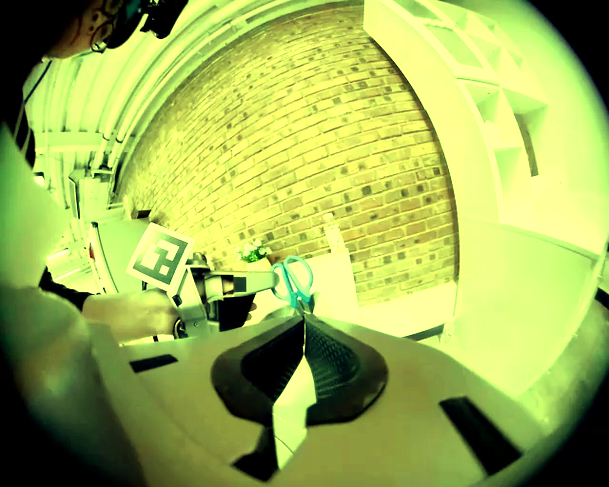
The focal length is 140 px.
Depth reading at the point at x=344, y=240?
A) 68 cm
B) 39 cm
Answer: A
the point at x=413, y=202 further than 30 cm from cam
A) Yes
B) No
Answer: A
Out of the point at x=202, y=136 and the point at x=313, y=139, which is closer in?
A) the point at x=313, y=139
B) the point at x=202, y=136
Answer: A
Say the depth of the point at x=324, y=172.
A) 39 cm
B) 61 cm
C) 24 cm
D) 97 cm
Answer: B
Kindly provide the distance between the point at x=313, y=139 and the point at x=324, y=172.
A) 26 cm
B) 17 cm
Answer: B
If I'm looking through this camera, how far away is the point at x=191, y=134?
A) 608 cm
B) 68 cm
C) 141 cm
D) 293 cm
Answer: B
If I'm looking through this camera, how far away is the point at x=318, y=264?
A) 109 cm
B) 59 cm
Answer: B
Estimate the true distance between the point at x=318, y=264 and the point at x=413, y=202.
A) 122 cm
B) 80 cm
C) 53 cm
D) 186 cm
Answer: C
